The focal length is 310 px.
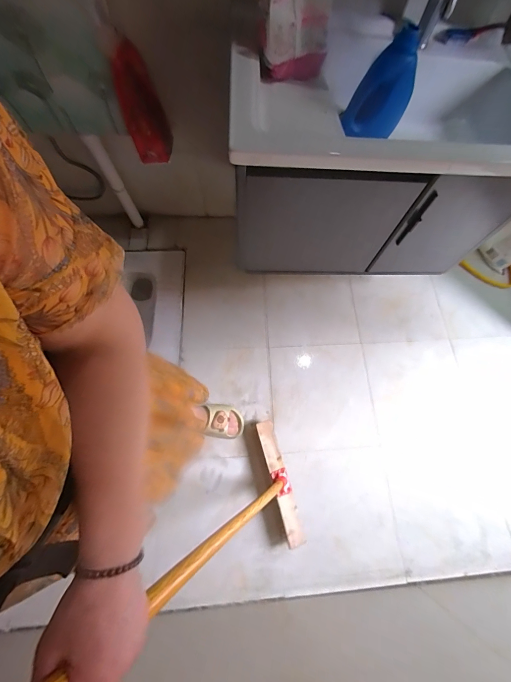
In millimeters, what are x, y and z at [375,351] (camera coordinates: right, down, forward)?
(507, 33, 1273)

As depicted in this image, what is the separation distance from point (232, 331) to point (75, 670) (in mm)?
1106

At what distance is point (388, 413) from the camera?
1200 millimetres

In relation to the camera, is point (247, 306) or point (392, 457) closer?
point (392, 457)

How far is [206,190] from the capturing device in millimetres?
1180

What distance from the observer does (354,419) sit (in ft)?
3.96

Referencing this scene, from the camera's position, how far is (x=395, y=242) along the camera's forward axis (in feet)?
2.92

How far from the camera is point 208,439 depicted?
4.032ft

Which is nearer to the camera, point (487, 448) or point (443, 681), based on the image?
point (443, 681)

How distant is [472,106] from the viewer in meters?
0.76

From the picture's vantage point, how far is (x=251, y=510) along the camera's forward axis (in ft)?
2.37

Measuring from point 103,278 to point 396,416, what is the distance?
47.61 inches

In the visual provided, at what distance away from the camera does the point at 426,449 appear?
1186 millimetres

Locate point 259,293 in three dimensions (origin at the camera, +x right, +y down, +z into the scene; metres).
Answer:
(0.023, -0.227, 1.361)

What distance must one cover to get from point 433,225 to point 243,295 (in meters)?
0.80

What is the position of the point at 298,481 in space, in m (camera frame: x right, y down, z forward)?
(0.160, 0.485, 1.168)

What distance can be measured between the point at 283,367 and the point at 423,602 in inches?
31.66

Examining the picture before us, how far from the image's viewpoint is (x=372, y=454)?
3.806ft

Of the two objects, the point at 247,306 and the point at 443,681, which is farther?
the point at 247,306

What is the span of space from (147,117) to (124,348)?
90.4 centimetres

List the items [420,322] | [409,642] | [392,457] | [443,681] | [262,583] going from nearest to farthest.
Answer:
[443,681], [409,642], [262,583], [392,457], [420,322]

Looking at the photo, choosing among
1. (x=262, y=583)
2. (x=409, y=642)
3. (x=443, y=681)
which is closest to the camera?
(x=443, y=681)

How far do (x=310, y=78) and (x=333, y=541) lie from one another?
140.3cm
